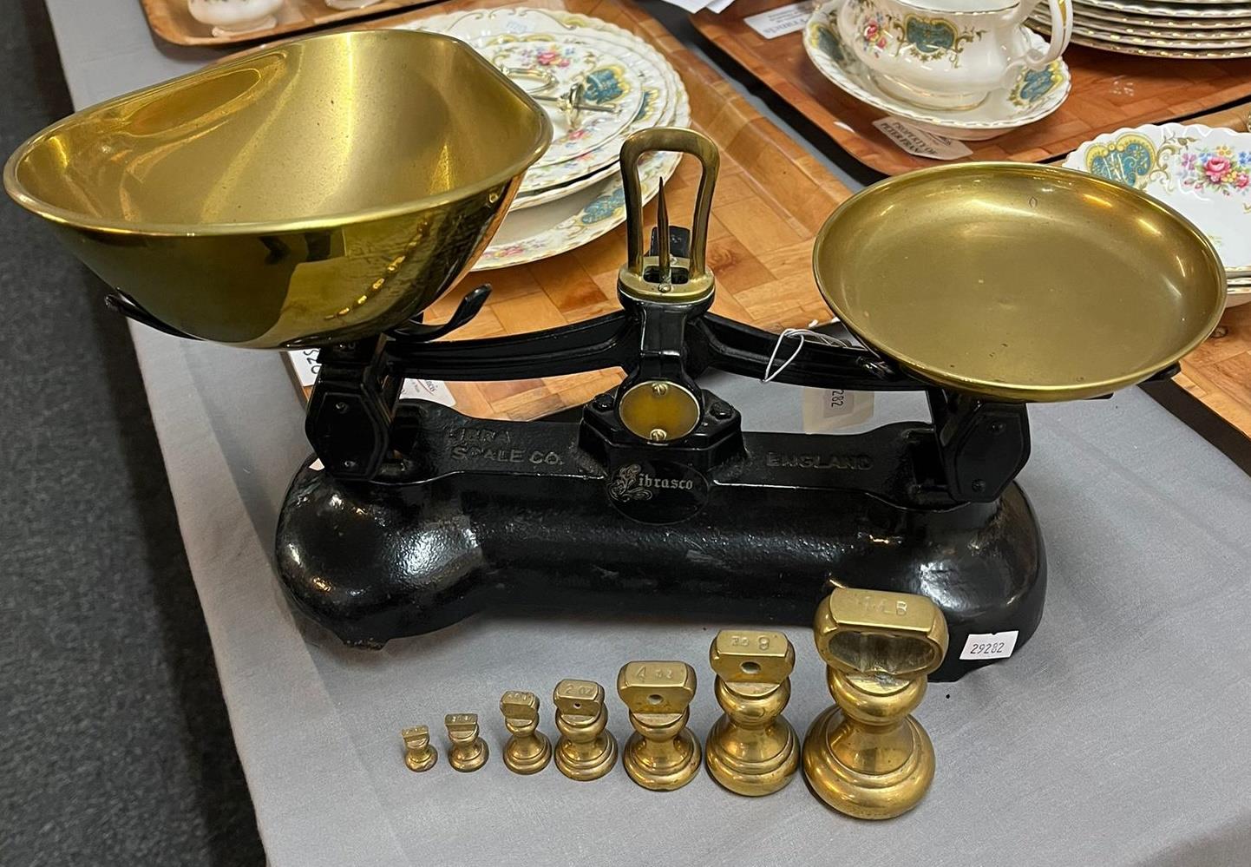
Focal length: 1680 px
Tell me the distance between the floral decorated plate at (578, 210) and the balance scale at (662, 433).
255 mm
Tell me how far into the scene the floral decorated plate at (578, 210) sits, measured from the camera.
933 mm
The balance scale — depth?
714 mm
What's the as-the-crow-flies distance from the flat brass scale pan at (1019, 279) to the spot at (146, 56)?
710 mm
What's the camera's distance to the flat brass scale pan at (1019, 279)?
681 mm
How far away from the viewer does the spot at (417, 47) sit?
711 mm
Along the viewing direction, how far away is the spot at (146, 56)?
1156 mm
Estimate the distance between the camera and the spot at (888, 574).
728 mm
